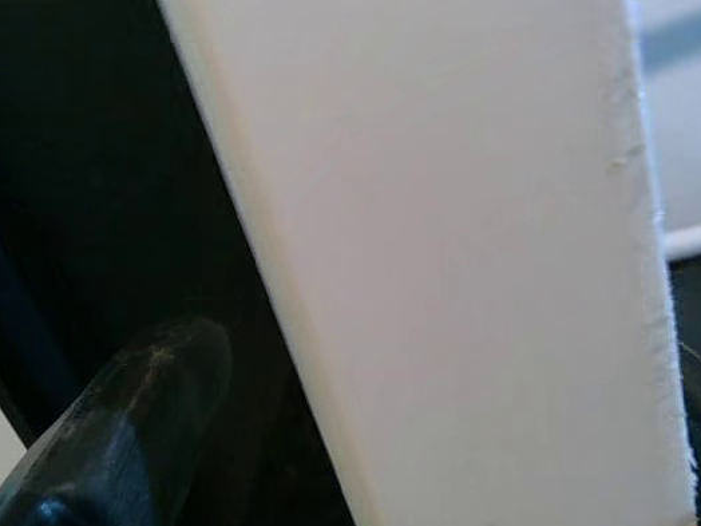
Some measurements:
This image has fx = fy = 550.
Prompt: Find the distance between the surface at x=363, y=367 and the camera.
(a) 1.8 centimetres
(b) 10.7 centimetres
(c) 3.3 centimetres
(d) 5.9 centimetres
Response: d

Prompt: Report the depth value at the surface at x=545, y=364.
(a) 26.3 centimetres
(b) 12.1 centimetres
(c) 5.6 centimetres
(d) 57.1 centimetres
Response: c

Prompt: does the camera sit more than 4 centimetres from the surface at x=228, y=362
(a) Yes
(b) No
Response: a

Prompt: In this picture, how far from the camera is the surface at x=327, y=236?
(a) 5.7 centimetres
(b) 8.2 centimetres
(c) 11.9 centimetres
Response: a

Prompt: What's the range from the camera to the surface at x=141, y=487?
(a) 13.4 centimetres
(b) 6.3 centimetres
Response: b

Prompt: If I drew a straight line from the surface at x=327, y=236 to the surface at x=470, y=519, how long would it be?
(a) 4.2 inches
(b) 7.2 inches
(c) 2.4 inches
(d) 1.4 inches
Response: d

